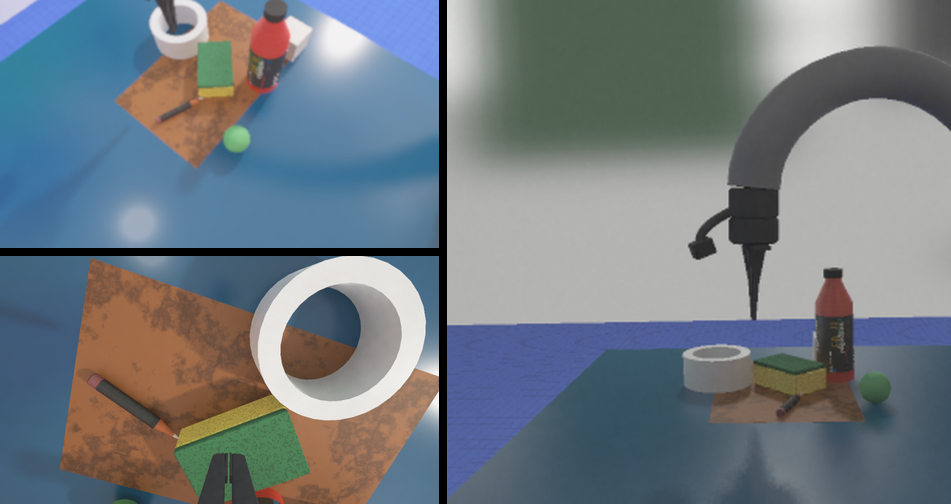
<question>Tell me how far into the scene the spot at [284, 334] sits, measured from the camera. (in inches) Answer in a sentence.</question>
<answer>The spot at [284, 334] sits 8.0 in from the camera.</answer>
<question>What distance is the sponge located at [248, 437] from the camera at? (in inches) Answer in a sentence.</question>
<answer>Seen from the camera, the sponge located at [248, 437] lies at a depth of 7.5 in.</answer>
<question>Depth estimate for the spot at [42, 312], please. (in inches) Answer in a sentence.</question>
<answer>The camera is separated from the spot at [42, 312] by 7.9 in.</answer>
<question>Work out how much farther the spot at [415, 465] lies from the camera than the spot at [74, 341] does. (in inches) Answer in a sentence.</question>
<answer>Along the optical axis, the spot at [415, 465] is offset behind the spot at [74, 341] by 1.4 in.</answer>
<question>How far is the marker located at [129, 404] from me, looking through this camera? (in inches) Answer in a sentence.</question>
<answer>By my estimate, the marker located at [129, 404] is 8.4 in from the camera.</answer>
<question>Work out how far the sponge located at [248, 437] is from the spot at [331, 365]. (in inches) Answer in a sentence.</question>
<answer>A string stretched from the sponge located at [248, 437] to the spot at [331, 365] would measure 3.7 in.</answer>
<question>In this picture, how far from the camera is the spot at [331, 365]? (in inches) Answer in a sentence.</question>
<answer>Relative to the camera, the spot at [331, 365] sits at a depth of 8.3 in.</answer>
